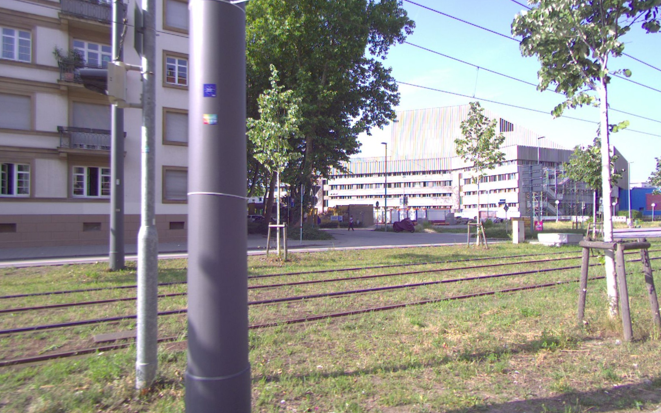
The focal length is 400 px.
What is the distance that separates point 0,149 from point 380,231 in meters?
24.7

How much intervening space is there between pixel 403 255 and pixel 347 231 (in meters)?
18.0

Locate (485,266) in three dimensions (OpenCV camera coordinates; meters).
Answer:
(4.49, 1.67, 11.89)

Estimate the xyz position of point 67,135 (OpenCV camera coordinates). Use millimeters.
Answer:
(-13286, -3461, 19850)

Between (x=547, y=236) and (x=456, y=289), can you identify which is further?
(x=547, y=236)

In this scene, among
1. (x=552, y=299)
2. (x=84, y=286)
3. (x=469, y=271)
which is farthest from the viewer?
(x=469, y=271)

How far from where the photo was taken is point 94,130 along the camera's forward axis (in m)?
19.8

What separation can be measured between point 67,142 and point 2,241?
5360 mm

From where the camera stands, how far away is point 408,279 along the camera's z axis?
957 cm

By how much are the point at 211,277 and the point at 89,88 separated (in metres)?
7.51

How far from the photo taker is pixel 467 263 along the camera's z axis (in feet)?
40.6

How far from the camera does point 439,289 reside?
837 cm

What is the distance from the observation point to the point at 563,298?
7.30m

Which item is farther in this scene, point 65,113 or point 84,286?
point 65,113

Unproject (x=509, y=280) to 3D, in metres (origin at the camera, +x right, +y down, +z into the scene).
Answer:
(4.09, 1.63, 9.41)

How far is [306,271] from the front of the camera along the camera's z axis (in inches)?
422

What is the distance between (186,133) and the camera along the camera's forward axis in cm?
227

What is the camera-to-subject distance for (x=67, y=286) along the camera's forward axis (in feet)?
29.2

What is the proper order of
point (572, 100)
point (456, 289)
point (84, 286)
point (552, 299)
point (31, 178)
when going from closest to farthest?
point (572, 100), point (552, 299), point (456, 289), point (84, 286), point (31, 178)

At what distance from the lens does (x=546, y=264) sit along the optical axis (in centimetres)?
1194

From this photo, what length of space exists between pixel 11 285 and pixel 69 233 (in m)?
12.2

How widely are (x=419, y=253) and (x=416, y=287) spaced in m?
6.95
